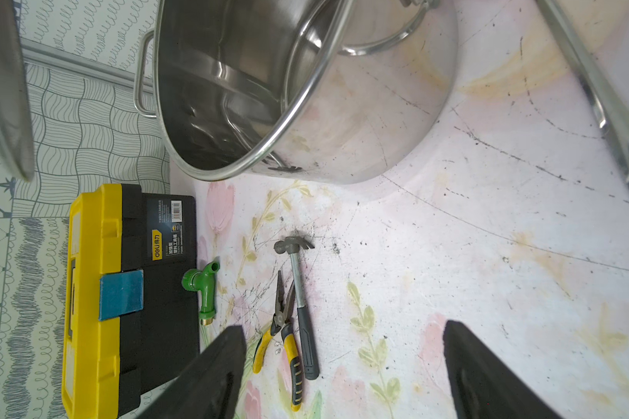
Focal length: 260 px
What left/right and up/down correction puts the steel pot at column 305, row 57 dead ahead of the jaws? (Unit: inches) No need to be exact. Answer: Left by 2 inches, then up by 3 inches
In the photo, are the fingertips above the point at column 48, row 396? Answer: Yes
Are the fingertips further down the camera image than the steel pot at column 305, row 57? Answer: Yes
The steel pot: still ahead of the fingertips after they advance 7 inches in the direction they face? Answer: Yes
